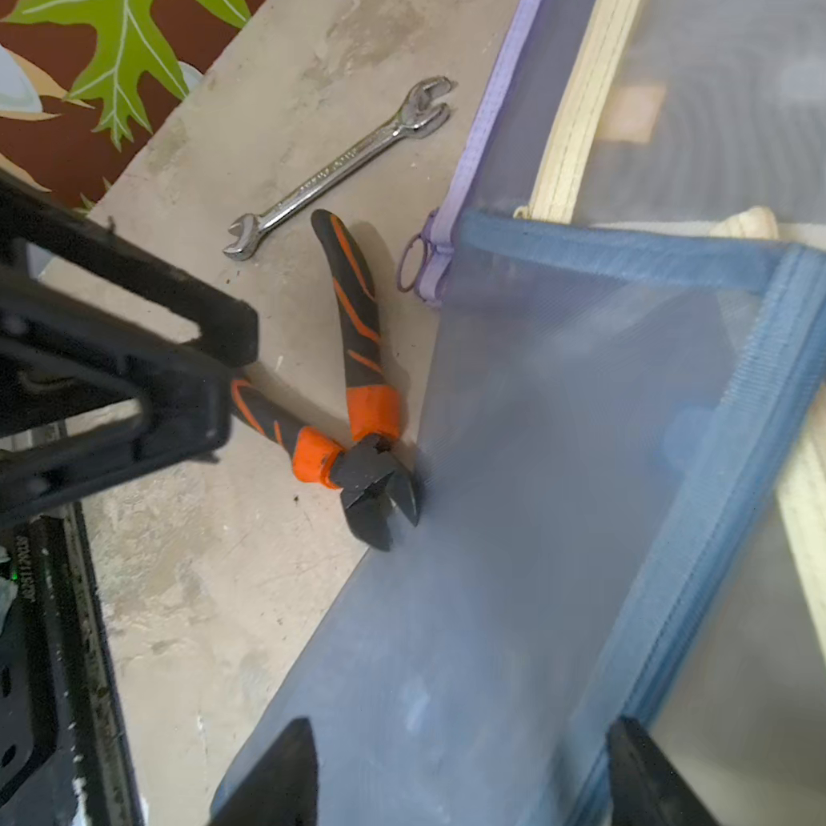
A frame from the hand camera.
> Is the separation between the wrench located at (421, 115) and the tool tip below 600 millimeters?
Yes.
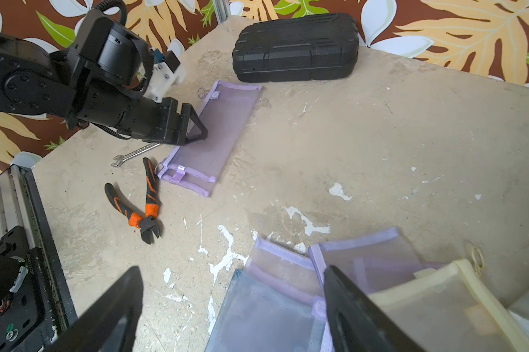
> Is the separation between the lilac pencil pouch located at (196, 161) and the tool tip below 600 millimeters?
Yes.
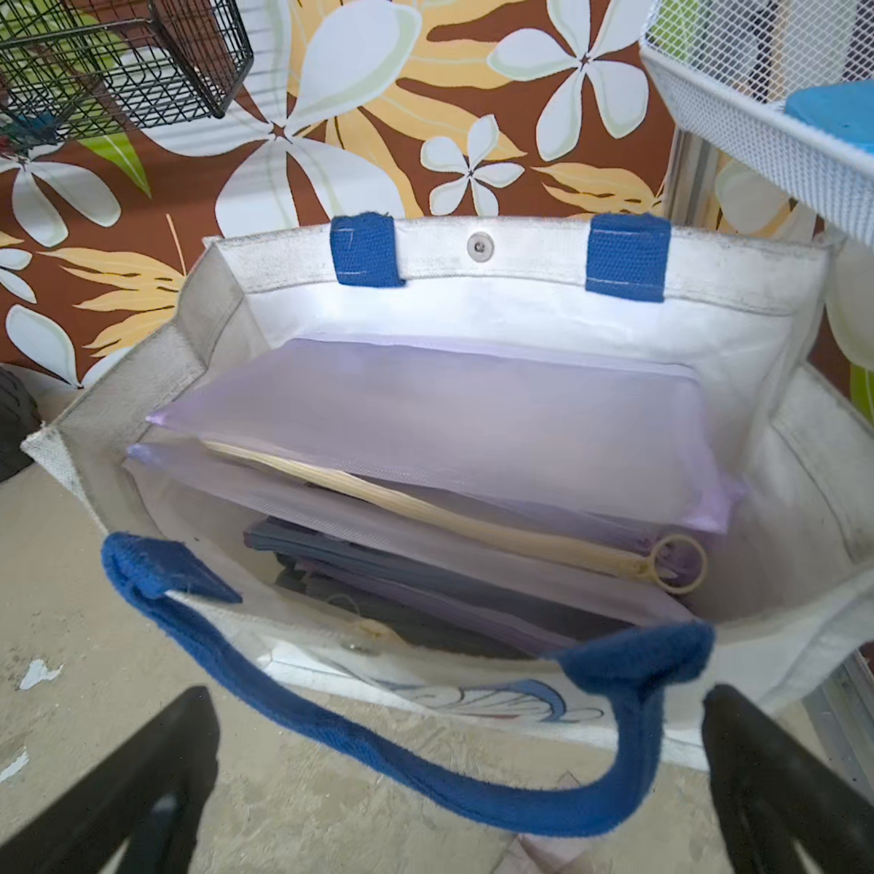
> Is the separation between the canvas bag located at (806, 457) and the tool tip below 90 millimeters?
No.
